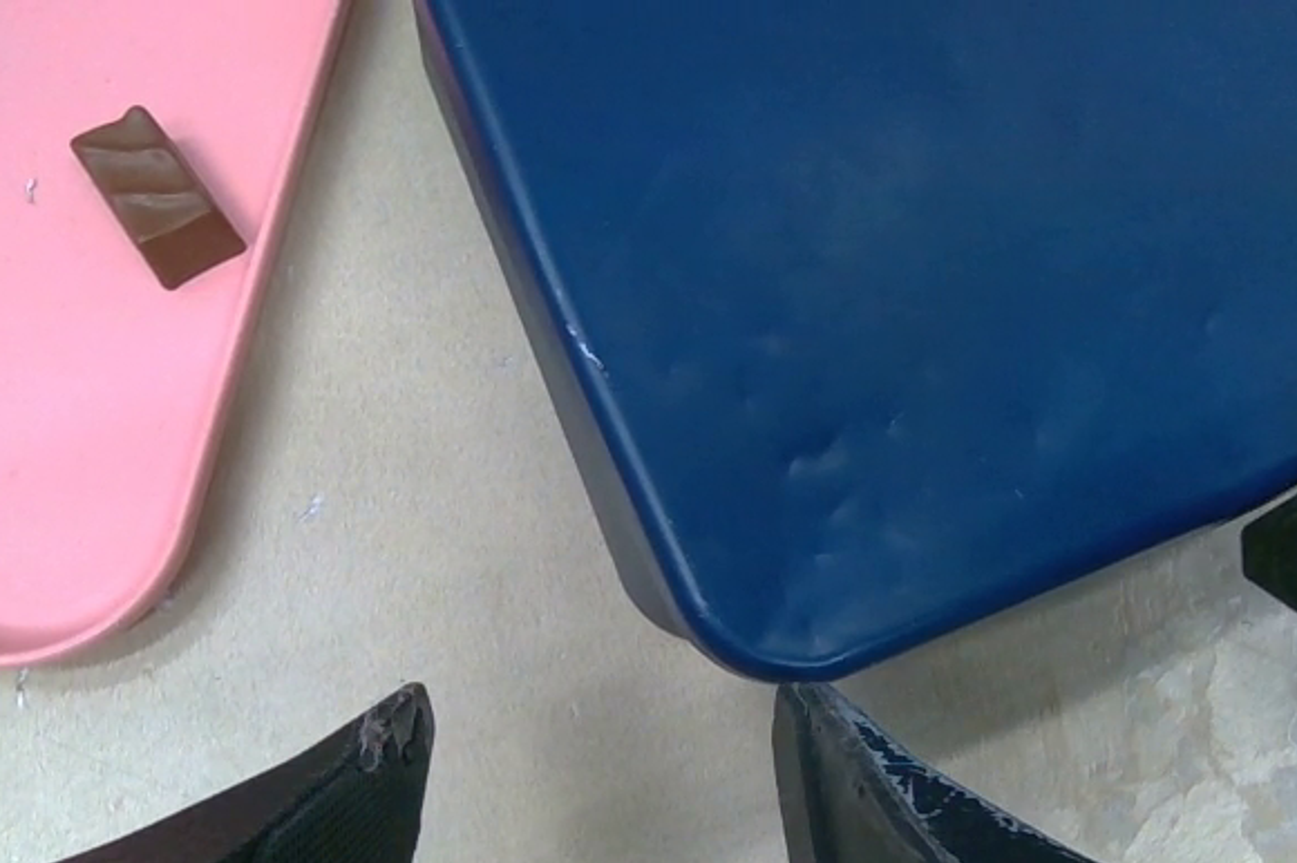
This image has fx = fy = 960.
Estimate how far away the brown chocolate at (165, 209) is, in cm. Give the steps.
True span ≈ 3.7 cm
Edges: (107, 123), (206, 269)
Span in pixels = √((206 − 107)² + (269 − 123)²) = 176 px
Distance from the camera = focal length × true span ÷ span in pixels = 960 × 3.7 ÷ 176 = 20.2 cm
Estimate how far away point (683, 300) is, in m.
0.17
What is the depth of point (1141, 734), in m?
0.22
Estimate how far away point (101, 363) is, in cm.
21.5
